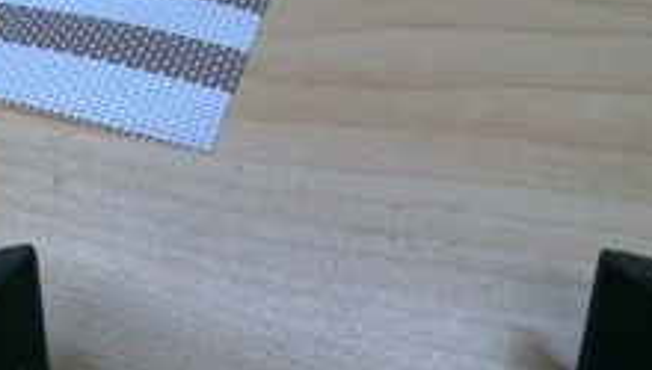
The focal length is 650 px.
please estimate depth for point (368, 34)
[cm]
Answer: 14.2cm.
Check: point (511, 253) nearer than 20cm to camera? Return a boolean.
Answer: True
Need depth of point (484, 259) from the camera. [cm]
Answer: 11.6cm.
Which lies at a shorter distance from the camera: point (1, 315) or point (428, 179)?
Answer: Point (1, 315).
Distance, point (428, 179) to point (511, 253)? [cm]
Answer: 2.0cm.
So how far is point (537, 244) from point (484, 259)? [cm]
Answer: 1.0cm.
